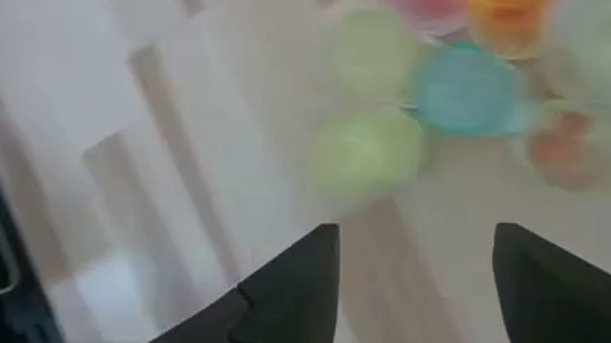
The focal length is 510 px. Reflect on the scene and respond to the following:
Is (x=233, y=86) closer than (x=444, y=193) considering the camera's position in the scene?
No

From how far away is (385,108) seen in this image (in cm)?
13.1

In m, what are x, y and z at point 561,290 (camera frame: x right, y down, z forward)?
(0.038, 0.018, 0.073)

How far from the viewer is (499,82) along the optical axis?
0.369 ft

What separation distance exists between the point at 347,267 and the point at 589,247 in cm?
8.7

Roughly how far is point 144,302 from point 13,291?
6.4cm

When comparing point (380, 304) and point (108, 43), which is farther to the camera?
point (108, 43)

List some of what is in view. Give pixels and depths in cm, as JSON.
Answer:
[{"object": "pill bottles", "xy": [470, 59], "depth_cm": 11.4}]

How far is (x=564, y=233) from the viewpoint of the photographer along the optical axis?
0.166 m

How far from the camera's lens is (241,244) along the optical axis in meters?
0.216

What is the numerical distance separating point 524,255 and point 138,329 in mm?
198

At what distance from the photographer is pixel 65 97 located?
0.245m

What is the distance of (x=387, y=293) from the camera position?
0.193m

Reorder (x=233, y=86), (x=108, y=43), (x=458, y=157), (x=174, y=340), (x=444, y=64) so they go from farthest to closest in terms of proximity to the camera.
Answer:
(x=108, y=43)
(x=233, y=86)
(x=458, y=157)
(x=444, y=64)
(x=174, y=340)

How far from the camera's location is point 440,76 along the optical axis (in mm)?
118

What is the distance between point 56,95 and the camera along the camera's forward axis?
0.247 metres

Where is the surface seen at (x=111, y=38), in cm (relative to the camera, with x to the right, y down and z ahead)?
(-8.2, -5.8, 23.2)

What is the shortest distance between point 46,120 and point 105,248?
65 millimetres
